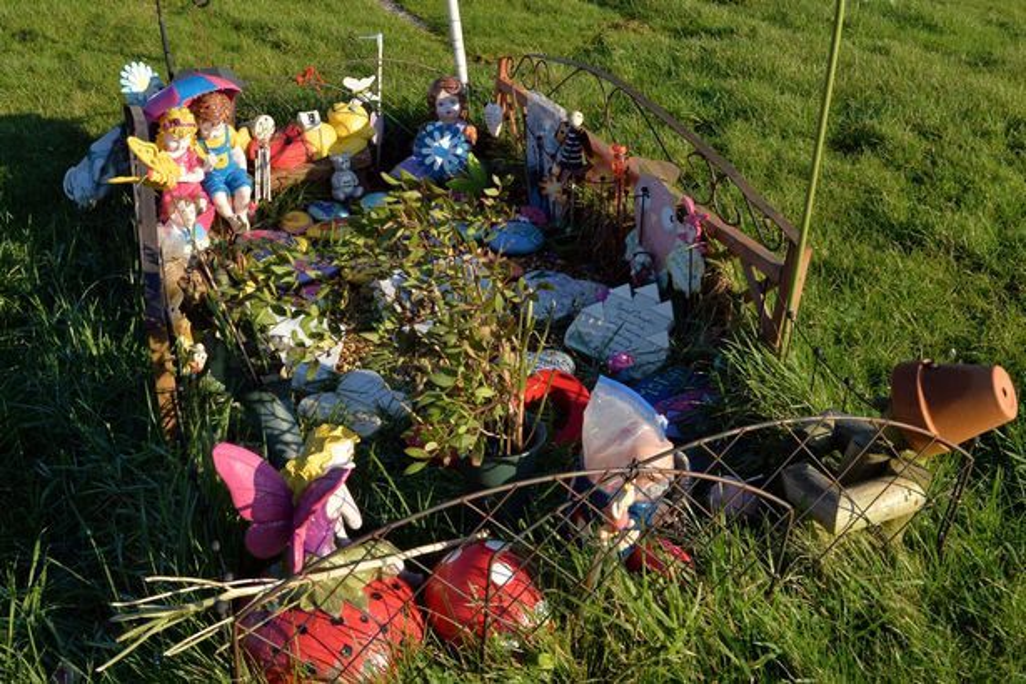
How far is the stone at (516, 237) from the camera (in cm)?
452.7
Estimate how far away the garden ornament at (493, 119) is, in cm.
521.9
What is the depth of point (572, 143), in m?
4.46
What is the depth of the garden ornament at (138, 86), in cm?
472.3
